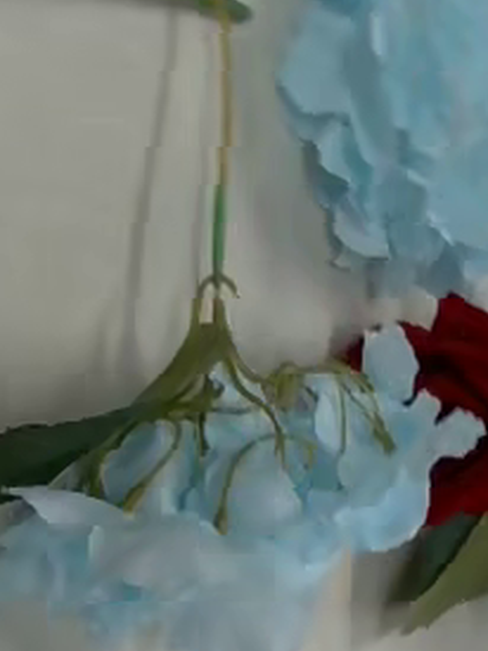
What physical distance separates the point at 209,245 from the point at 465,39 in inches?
4.57

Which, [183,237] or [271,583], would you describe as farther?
[183,237]

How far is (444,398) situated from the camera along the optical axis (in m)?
0.36

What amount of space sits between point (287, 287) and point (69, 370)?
103 mm

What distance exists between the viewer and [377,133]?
0.34 metres

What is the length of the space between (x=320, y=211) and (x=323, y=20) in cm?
7.7

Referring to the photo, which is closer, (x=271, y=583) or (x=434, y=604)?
(x=271, y=583)

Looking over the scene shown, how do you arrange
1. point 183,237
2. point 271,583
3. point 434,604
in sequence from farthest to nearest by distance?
point 434,604, point 183,237, point 271,583

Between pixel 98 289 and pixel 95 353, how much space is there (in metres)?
0.02

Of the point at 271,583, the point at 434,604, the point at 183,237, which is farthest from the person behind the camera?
the point at 434,604

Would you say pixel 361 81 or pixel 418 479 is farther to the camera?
pixel 361 81

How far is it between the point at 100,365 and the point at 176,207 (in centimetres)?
6.1

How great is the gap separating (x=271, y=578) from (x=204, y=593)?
0.80 inches

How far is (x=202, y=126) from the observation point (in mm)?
327

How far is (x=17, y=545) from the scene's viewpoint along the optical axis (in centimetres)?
26.8

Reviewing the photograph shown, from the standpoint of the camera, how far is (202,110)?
1.070ft

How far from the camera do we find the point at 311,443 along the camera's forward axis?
299 millimetres

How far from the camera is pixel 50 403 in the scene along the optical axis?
0.959ft

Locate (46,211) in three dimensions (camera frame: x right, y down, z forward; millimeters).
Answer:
(-59, -35, 285)

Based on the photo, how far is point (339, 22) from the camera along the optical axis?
33.5 centimetres

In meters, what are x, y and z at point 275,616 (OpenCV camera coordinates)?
(0.010, 0.088, 0.284)

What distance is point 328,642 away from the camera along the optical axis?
1.320 feet

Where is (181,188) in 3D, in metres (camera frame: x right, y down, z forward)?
(-0.021, -0.048, 0.323)
